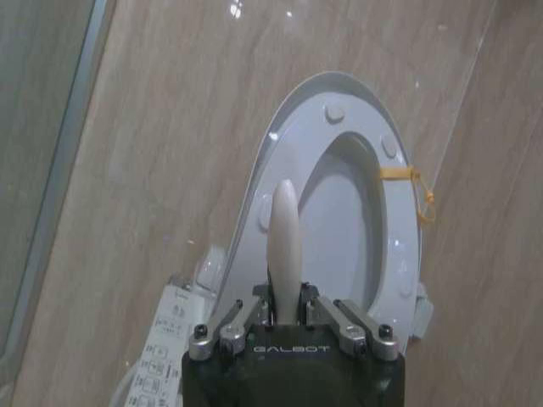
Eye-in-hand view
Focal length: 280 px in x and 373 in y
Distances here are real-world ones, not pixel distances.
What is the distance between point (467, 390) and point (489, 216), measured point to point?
The estimated distance from point (489, 216) to point (467, 390) is 35.8 cm.

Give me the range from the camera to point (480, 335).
Seen from the camera, point (480, 335) lies at a depth of 70.5 cm.

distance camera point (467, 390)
Looking through the camera, point (467, 390) is about 70.2 cm away.

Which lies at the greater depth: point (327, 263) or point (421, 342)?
In terms of distance to the camera, between point (327, 263) and point (421, 342) the larger belongs to point (421, 342).

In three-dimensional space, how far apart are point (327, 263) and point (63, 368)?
From point (327, 263) to point (63, 368) it is 72.8 cm.

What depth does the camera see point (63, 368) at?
Looking through the camera, point (63, 368) is about 72.8 cm away.

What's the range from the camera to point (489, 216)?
The camera's distance to point (489, 216) comes out to 76.2 cm.

